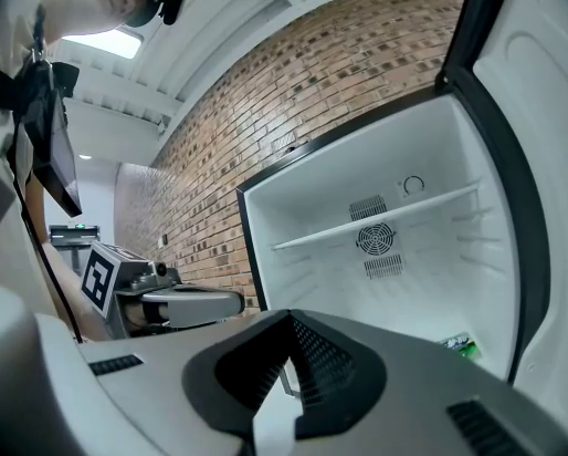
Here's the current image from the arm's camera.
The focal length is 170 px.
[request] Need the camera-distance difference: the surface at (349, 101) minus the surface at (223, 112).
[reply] -39.8 cm.
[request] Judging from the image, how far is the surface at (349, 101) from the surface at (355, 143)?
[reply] 47.9 cm.
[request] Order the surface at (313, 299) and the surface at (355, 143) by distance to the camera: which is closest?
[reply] The surface at (355, 143).
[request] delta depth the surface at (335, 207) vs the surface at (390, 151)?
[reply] 17.4 cm.
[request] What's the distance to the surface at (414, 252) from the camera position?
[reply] 30.8 cm.
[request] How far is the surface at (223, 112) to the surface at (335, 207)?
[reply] 98.6 cm.
